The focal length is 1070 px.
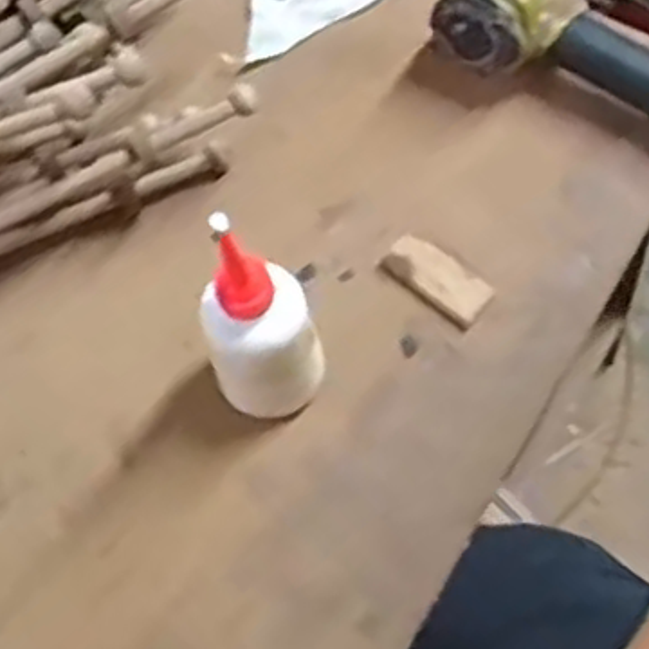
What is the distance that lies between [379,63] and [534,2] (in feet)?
0.36

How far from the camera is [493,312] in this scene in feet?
2.08

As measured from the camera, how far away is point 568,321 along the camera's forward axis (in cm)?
63.8

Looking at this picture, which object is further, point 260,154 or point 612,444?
point 612,444

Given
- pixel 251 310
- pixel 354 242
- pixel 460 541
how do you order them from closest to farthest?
pixel 251 310 → pixel 460 541 → pixel 354 242

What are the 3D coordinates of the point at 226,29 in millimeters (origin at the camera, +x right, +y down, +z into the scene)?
(-65, -197, 732)

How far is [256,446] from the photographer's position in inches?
24.30

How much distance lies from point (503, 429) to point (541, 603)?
10.6cm

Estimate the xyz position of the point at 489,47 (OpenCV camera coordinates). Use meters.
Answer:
(0.100, -0.167, 0.648)

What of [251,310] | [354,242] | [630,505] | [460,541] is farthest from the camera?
[630,505]

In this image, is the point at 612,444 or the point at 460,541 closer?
the point at 460,541

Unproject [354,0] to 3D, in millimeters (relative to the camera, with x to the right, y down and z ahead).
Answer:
(20, -214, 718)

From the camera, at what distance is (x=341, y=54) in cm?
69.5

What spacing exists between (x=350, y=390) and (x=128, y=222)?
0.18 m

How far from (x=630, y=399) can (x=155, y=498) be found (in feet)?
2.47

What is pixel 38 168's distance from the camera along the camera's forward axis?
63.3cm

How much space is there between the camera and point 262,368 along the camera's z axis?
22.13 inches

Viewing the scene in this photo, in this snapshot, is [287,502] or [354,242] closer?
[287,502]

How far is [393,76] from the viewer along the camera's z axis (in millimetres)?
694

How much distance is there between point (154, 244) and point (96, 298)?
4.9 centimetres

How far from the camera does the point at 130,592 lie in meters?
0.59

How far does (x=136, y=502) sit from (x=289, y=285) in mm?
161

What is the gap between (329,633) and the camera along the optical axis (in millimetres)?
547
